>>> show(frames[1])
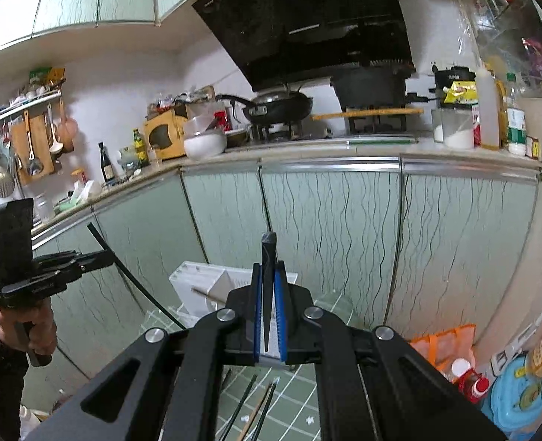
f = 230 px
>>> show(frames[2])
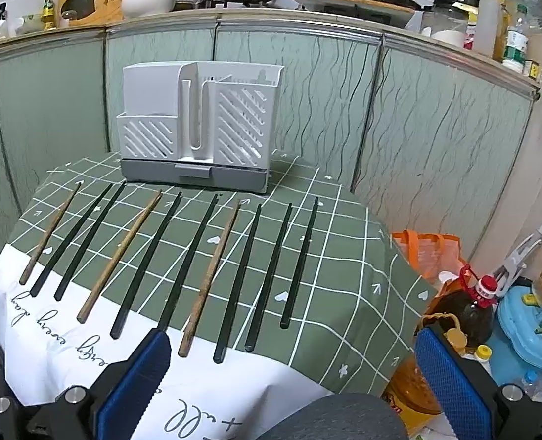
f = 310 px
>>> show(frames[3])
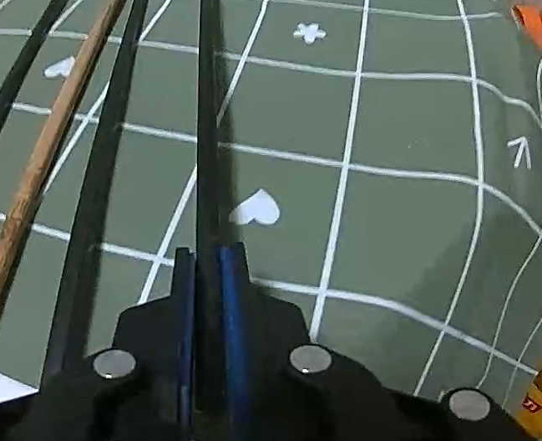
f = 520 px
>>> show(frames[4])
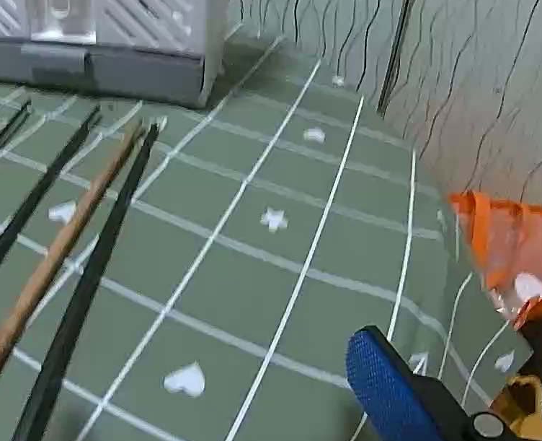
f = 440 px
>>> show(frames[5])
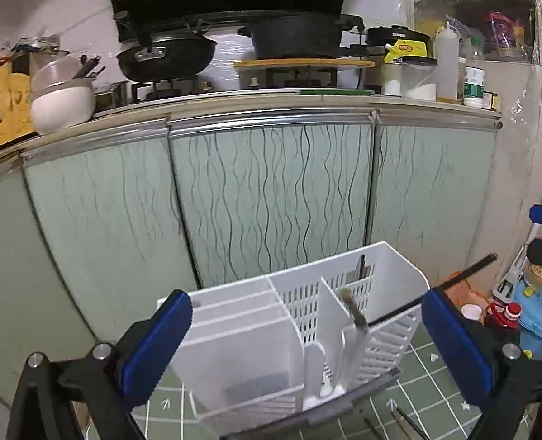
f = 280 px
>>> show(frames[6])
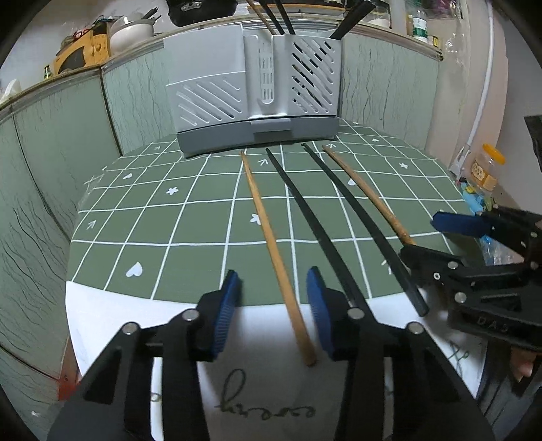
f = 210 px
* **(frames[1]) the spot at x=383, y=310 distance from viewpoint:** 701 millimetres
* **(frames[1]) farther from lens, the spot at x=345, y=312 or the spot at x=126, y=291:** The spot at x=126, y=291
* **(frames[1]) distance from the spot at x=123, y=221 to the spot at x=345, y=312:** 847 millimetres
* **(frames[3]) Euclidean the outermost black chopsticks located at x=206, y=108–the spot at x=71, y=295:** 86 millimetres
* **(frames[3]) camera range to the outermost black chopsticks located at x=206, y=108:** 187 millimetres
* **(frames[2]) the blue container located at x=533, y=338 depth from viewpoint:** 459 millimetres
